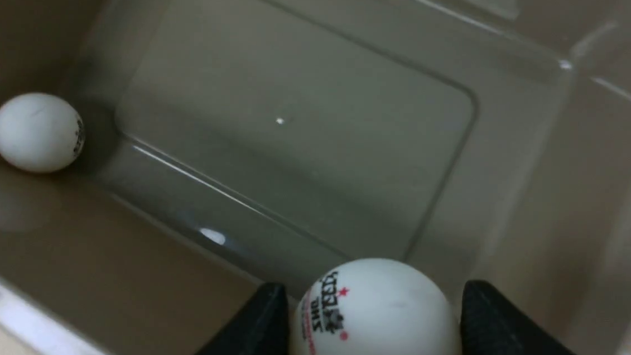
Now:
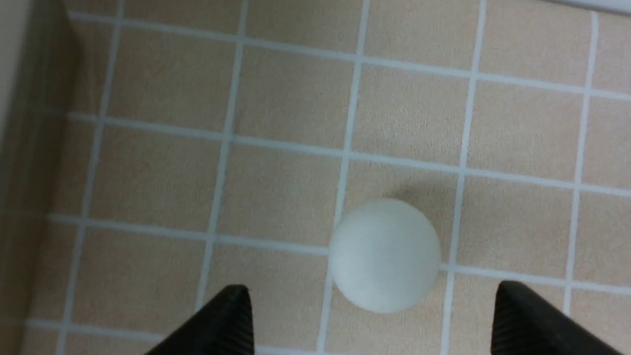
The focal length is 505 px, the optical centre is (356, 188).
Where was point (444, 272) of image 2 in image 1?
out of view
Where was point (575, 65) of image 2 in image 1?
out of view
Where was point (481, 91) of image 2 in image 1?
out of view
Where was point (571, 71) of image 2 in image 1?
out of view
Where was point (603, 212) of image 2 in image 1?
out of view
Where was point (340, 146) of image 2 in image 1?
out of view
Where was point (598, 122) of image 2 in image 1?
out of view
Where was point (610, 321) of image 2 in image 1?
out of view
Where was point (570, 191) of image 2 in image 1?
out of view
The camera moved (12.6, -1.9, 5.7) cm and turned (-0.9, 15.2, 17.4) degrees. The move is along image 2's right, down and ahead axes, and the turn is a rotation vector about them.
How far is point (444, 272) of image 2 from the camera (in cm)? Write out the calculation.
Same point in image 1: out of view, so can't triangulate
Depth by eye ≈ 19.9 cm
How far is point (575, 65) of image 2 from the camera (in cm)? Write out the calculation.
Same point in image 1: out of view, so can't triangulate
Depth by eye ≈ 21.0 cm
